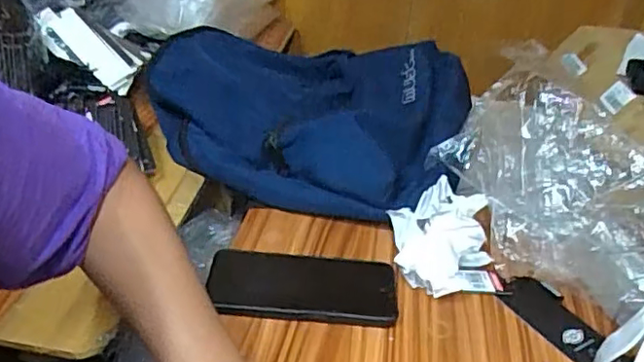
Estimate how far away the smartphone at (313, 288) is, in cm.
55.1
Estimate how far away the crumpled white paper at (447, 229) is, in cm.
59.9
